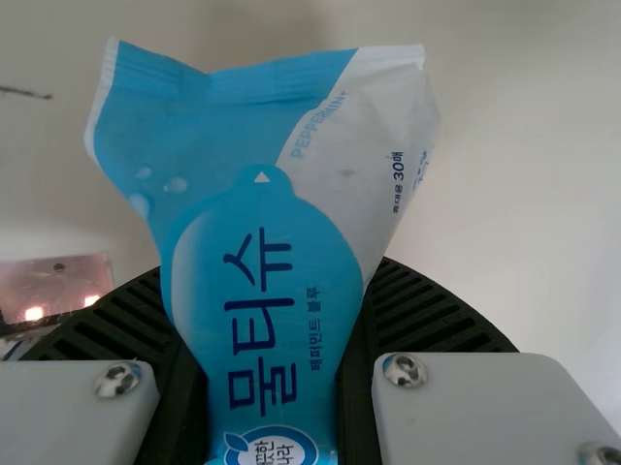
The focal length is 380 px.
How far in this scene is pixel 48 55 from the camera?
0.111 metres

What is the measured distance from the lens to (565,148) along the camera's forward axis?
0.191 metres

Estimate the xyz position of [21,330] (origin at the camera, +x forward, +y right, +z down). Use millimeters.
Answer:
(128, -98, 36)

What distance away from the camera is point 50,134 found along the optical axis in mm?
117

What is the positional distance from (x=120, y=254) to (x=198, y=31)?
0.081 m

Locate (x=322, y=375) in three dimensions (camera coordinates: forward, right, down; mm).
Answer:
(81, 3, 32)

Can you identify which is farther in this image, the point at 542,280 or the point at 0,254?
the point at 542,280

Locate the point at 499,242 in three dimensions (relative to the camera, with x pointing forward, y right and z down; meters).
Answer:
(0.194, 0.097, 0.008)

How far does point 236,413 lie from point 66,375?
0.033 metres

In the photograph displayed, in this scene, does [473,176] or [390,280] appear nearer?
[390,280]

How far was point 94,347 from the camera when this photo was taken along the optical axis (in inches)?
3.09

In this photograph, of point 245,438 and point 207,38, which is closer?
point 245,438

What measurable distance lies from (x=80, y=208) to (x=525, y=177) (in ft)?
0.642

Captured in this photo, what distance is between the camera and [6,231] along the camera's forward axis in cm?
12.0

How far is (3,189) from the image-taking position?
0.117 meters

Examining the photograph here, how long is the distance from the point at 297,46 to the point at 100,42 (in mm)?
63

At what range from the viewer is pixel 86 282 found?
0.132 metres

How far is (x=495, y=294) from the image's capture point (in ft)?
0.669

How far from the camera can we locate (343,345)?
3.28 inches

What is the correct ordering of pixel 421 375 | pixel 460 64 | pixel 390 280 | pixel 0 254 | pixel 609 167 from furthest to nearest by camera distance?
1. pixel 609 167
2. pixel 460 64
3. pixel 0 254
4. pixel 390 280
5. pixel 421 375

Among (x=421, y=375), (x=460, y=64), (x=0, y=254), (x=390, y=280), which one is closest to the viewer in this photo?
(x=421, y=375)

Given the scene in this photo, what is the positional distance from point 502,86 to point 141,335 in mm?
173
